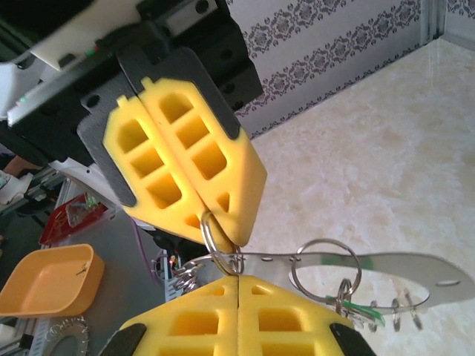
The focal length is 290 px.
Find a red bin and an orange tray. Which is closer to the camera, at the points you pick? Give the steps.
Red bin: at (74, 216), depth ≈ 92.0 cm
Orange tray: at (48, 285), depth ≈ 75.1 cm
Comparison: 75.1 < 92.0
Closer: orange tray
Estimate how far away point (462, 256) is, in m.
0.417
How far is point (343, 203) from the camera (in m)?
0.556
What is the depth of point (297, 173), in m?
0.654
